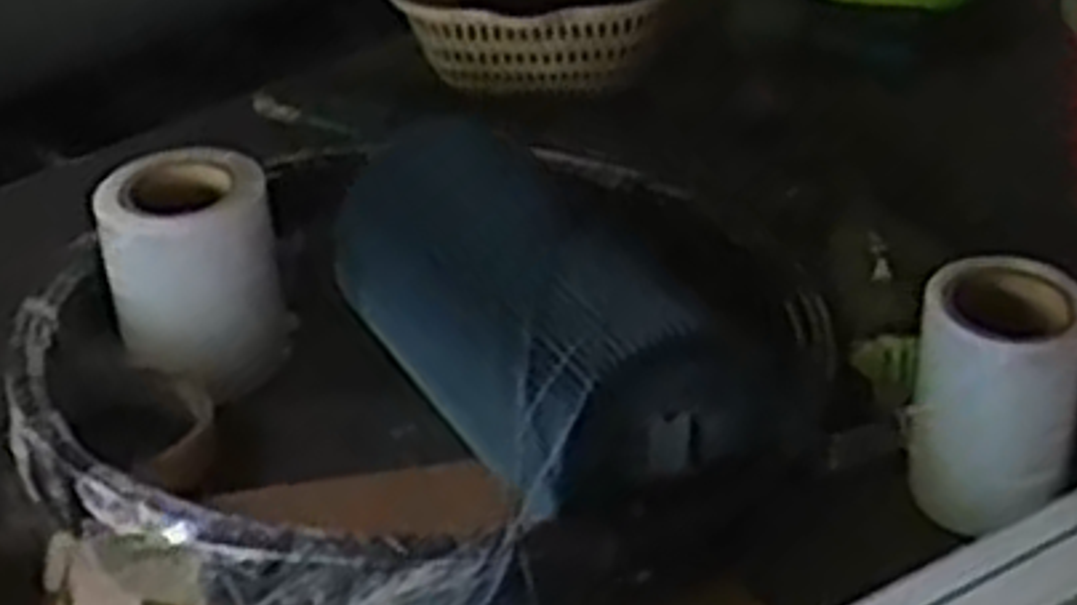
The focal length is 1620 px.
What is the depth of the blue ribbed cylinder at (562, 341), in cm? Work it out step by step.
Edge pixels: (390, 140), (757, 458)
Real size ≈ 22.7 cm
Apparent size = √((757 − 390)² + (458 − 140)²) = 486 px
Depth = focal length × real size / apparent size = 1620 × 22.7 / 486 = 75.7 cm
